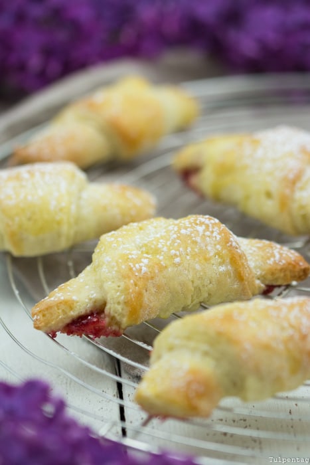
Q: What is the maximum extent of the crescent-shaped pastry at pixel (111, 124), in cm?
A: ~9.5 centimetres
Q: Find the true width of the crescent-shaped pastry at pixel (111, 124). Report lengths in cm.
A: ~3.7 centimetres
Q: How far does the camera sit from the crescent-shaped pastry at pixel (111, 124), in cm?
A: ~46.8 centimetres
